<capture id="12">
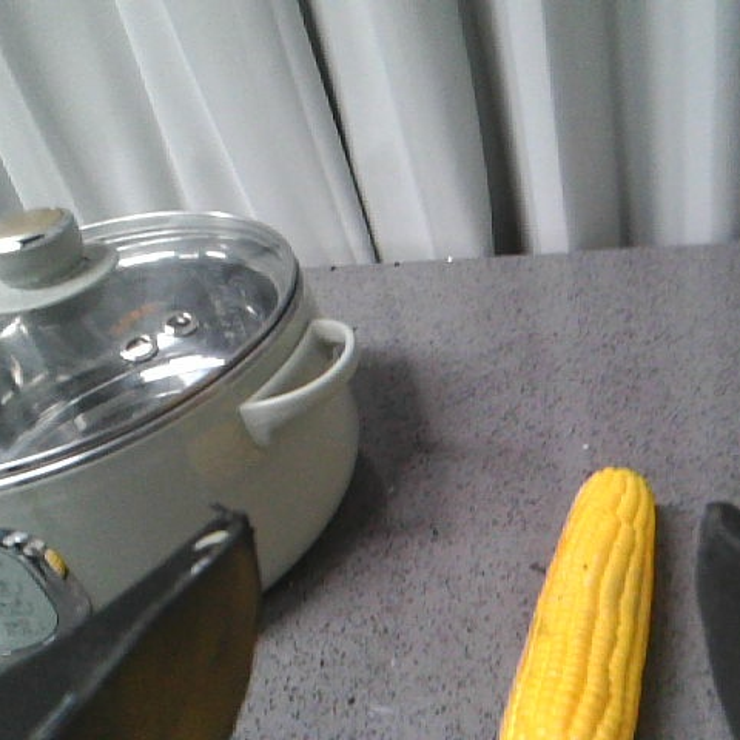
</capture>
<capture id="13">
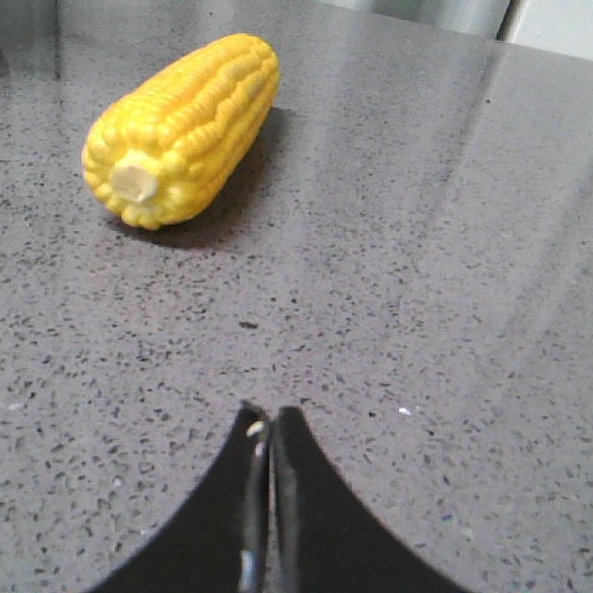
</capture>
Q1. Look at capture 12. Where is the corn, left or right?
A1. Right

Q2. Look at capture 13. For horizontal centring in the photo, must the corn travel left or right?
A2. Right

